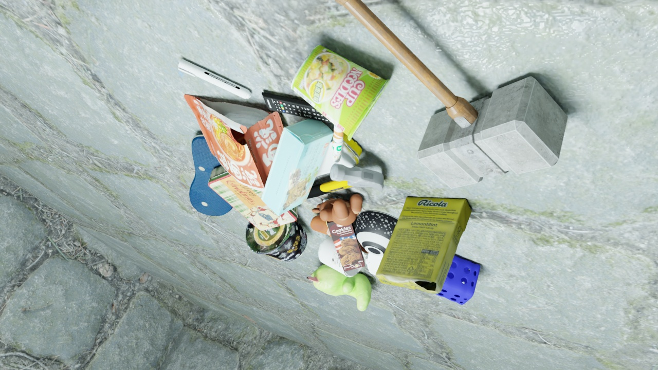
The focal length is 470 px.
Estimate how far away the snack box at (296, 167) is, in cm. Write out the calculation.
Edge pixels: (310, 119), (278, 215)
True span ≈ 17.4 cm
Apparent span = sqrt((310 - 278)^2 + (215 - 119)^2) = 101 px
Distance from the camera = focal length * true span / apparent span = 470 * 17.4 / 101 = 81.0 cm
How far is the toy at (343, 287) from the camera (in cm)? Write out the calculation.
Edge pixels: (313, 272), (370, 301)
True span ≈ 18.5 cm
Apparent span = sqrt((370 - 313)^2 + (301 - 272)^2) = 64 px
Distance from the camera = focal length * true span / apparent span = 470 * 18.5 / 64 = 135.9 cm
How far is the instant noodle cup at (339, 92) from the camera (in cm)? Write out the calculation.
Edge pixels: (301, 65), (370, 111)
True span ≈ 11.2 cm
Apparent span = sqrt((370 - 301)^2 + (111 - 65)^2) = 83 px
Distance from the camera = focal length * true span / apparent span = 470 * 11.2 / 83 = 63.4 cm
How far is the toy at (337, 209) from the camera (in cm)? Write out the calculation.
Edge pixels: (312, 210), (362, 197)
True span ≈ 11.1 cm
Apparent span = sqrt((362 - 312)^2 + (210 - 197)^2) = 52 px
Distance from the camera = focal length * true span / apparent span = 470 * 11.1 / 52 = 100.3 cm
